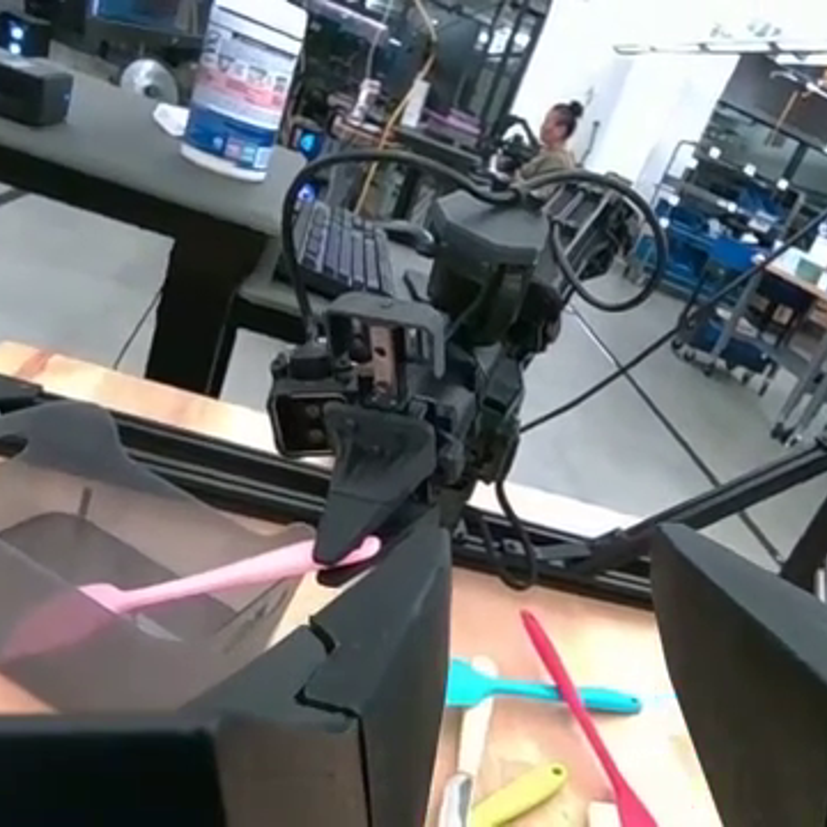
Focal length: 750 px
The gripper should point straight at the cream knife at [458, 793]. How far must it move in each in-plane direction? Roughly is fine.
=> left by 2 centimeters; down by 27 centimeters
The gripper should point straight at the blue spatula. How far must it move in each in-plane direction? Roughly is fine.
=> left by 1 centimeter; down by 26 centimeters
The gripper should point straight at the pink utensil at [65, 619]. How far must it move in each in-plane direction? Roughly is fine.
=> left by 20 centimeters; down by 14 centimeters
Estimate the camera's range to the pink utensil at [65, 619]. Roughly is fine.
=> ~33 centimeters
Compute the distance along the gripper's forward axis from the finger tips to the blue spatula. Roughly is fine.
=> ~29 centimeters
